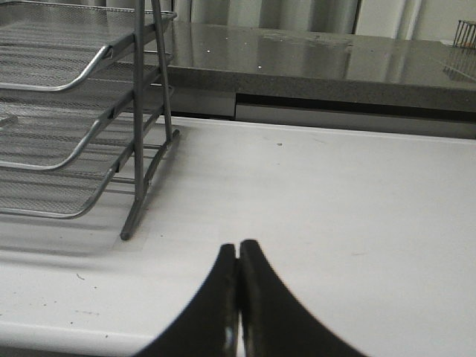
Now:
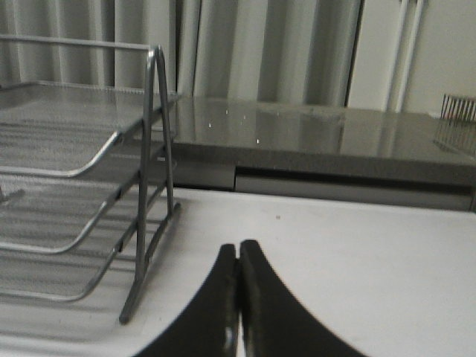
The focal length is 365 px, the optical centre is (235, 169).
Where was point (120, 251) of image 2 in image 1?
[117, 171]
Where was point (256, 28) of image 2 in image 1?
out of view
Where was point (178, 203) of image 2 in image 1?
[176, 130]
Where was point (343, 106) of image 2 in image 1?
[351, 33]
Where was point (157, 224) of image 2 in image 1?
[155, 149]
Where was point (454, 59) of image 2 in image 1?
out of view
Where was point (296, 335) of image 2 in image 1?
on the gripper
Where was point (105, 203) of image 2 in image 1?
[97, 121]
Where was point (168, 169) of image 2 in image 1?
[164, 91]
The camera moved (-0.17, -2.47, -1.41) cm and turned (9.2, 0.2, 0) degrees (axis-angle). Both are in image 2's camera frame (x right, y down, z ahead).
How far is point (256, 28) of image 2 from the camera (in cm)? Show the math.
In image 1: out of view, so can't triangulate
Estimated depth ≈ 118.8 cm
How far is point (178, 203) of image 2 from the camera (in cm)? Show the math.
In image 1: (176, 130)
Lens distortion: small
With the camera's turn undone = (176, 130) rotated by (-9.2, -0.2, 0) degrees = (175, 189)
Shift in y = 189 − 203 = -14 px
Pixels from centre = 189 − 169 = 20 px
Depth = (focal length × move down − pixels from centre × move ahead) ÷ shift = (365 × (-2.47) − 20 × (-1.41)) ÷ (-14) = (-901.55 − (-28.2)) ÷ (-14) = -873.35 ÷ (-14) = 62.4 cm
